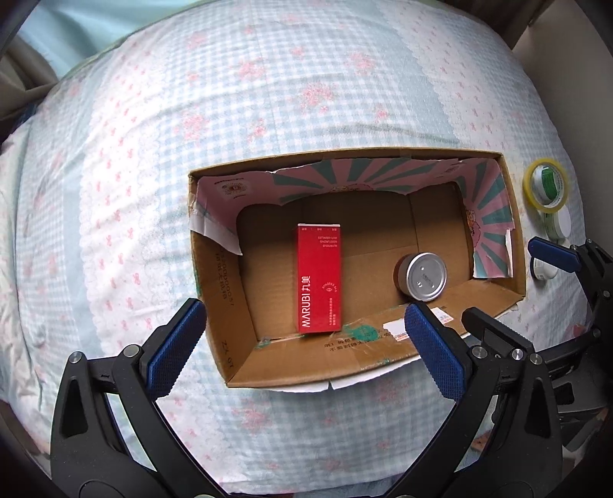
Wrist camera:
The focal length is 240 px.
- How far back from the lens is point (292, 42)?
(A) 11.3 inches (B) 6.4 inches
- A
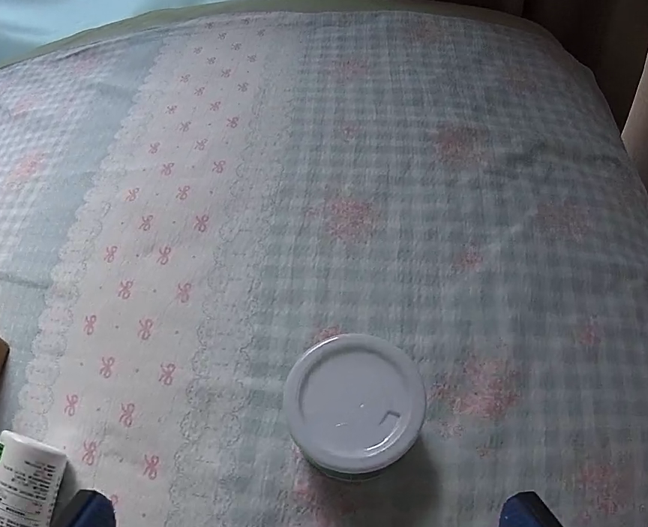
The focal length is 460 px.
- How far back from the lens is point (557, 471)?
(A) 8.7 inches (B) 58.7 inches (C) 31.1 inches (D) 16.4 inches
- A
